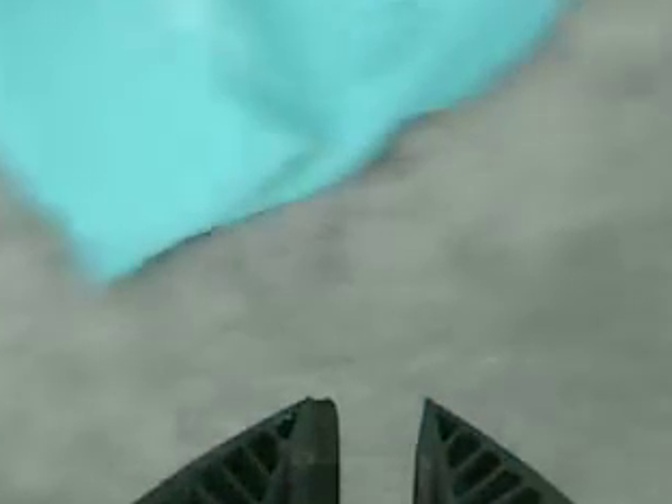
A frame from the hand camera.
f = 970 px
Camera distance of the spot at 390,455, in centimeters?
Maybe 27.1 cm.
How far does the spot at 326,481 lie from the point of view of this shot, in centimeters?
Maybe 12.2 cm.
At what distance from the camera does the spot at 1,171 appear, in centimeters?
24.3 cm.
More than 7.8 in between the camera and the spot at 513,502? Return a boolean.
False
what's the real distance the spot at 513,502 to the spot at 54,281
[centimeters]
Close to 16.9 cm.
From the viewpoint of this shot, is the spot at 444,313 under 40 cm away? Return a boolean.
True
